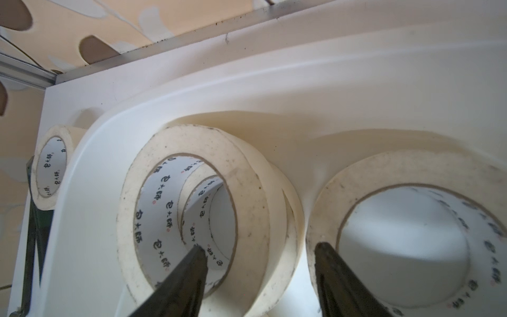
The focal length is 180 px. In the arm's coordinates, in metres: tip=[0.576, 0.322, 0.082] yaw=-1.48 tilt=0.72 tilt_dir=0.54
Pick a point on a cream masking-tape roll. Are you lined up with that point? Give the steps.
Cream masking-tape roll: at (59, 142)
Going straight down, the gripper lands at: (264, 259)
Offset right in the image ≈ -0.339 m
Offset up in the image ≈ 0.096 m
Image right, in the arm's axes = (cos(yaw), sin(yaw)) = (cos(-1.48), sin(-1.48)) = (0.091, -0.996)
Image up, in the arm's axes = (-sin(yaw), cos(yaw)) = (0.996, 0.091)
Move = offset right × image right + offset up × image up = -0.339 × (0.091, -0.996) + 0.096 × (0.996, 0.091) = (0.065, 0.346) m
New position = tip + move = (0.576, 0.322) + (0.065, 0.346) = (0.641, 0.668) m
Length of the move = √(0.065² + 0.346²) = 0.352 m
Lined up (within 0.02 m)? 0.352 ≥ 0.02, so no
